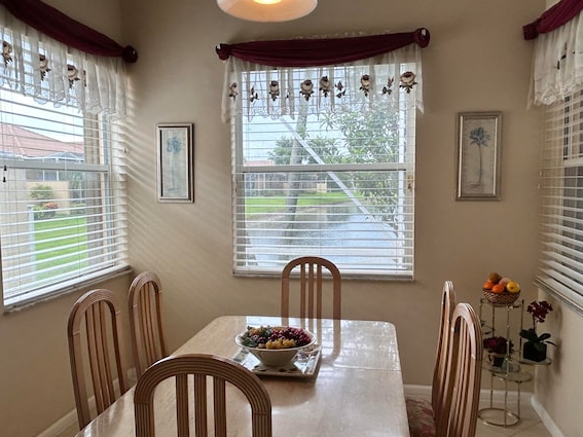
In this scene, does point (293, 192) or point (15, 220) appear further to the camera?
point (293, 192)

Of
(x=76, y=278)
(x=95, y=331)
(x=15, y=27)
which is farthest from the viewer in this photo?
(x=76, y=278)

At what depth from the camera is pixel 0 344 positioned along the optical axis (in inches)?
93.9

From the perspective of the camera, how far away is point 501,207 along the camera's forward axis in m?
3.04

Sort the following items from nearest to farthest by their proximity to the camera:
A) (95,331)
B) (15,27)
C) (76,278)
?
(95,331) → (15,27) → (76,278)

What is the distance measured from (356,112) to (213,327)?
1.66 metres

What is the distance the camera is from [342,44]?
306 centimetres

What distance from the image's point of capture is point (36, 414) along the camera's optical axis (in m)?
2.62

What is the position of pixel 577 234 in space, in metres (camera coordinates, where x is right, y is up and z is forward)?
(1.50, -0.09, 2.60)

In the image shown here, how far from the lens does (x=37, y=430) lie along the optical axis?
103 inches

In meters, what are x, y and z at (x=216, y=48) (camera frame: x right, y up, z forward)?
(-0.49, 1.11, 3.25)

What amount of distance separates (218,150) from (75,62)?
1.00m

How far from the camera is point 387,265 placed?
10.8 feet

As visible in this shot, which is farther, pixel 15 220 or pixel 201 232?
pixel 201 232

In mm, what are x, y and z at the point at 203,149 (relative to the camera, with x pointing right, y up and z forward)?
(-604, 470, 3385)

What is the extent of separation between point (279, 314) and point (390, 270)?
80 centimetres

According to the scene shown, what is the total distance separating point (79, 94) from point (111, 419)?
208 cm

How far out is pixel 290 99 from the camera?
3.16 meters

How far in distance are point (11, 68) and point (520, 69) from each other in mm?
2792

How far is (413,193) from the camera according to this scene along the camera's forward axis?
316cm

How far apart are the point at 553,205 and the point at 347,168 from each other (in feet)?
4.09

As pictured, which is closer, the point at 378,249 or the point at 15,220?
the point at 15,220

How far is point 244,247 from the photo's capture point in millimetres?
3440
